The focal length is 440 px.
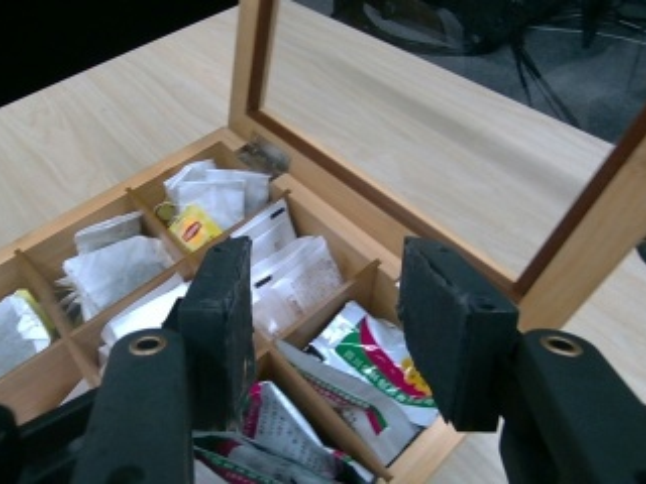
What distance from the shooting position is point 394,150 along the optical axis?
391 millimetres

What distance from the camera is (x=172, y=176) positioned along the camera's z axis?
0.27 m

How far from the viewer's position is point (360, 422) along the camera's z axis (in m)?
0.19

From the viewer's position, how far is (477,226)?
33.7cm

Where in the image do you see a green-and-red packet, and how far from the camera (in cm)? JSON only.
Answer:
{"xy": [376, 357], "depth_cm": 20.9}

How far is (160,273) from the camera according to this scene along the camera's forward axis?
8.70 inches

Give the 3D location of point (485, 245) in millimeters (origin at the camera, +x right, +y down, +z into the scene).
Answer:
(116, 2, 327)

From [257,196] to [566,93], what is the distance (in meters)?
1.56

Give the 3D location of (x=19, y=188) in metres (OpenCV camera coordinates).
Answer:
(-0.269, -0.047, 0.366)

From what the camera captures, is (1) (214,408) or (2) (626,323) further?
(2) (626,323)

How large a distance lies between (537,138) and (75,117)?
444 millimetres

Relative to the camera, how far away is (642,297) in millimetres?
301

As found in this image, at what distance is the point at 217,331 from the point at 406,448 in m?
0.13

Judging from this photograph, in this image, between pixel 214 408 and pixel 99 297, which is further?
pixel 99 297

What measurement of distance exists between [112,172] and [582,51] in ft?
5.96

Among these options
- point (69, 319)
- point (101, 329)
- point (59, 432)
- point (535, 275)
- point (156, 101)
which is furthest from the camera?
point (156, 101)

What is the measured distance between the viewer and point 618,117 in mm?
1417

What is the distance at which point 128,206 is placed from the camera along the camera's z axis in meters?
0.26
